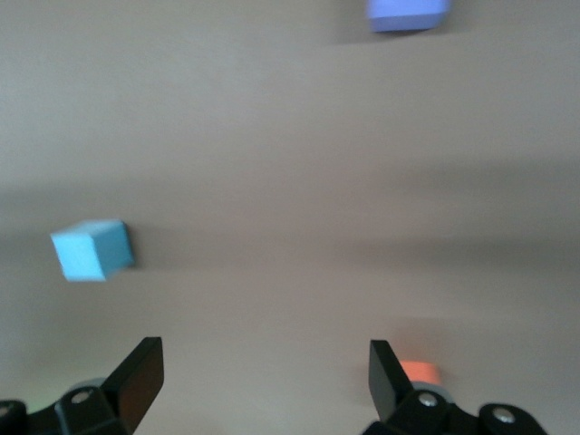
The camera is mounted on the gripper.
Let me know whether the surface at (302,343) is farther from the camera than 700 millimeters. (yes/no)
No.
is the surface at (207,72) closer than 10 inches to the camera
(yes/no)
No.
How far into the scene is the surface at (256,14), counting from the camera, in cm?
36.9 centimeters.
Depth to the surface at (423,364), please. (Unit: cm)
44.7 centimeters.
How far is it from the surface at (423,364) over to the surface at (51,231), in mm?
557 millimeters.
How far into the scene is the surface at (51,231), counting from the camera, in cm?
51.6 centimeters.
